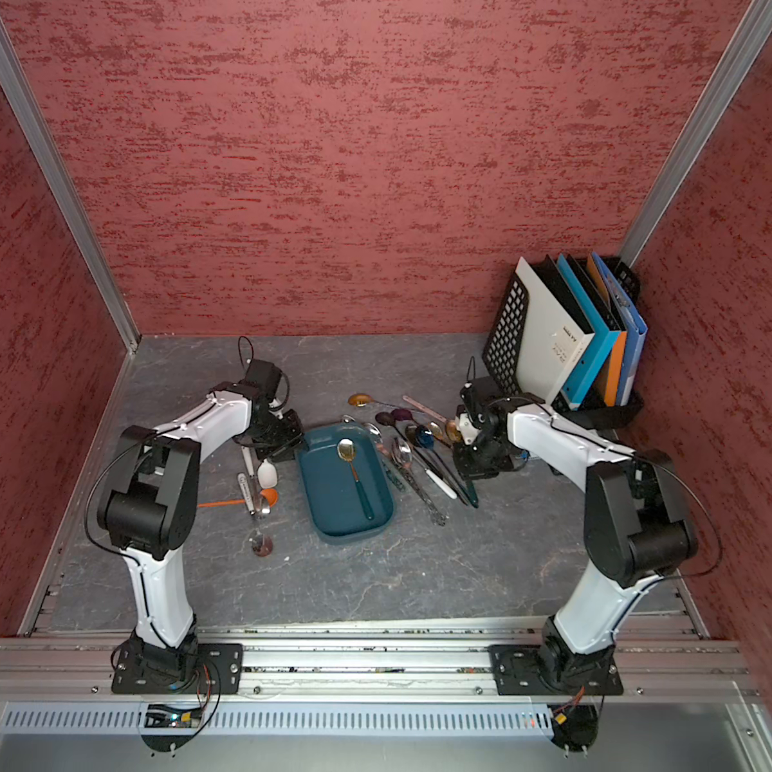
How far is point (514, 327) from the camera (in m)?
1.014
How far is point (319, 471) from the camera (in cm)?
99.5
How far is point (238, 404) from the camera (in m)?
0.688
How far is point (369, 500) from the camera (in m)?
0.942
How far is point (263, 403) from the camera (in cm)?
75.6
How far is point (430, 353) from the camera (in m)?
1.212
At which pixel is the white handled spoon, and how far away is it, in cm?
(429, 473), 97.3 cm
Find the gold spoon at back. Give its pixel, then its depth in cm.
(363, 399), 111.3 cm
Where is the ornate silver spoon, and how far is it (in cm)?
(401, 450), 98.4 cm
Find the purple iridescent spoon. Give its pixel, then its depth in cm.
(389, 419), 106.9 cm
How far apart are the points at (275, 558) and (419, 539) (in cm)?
27.7
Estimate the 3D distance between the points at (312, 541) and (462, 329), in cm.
69.1
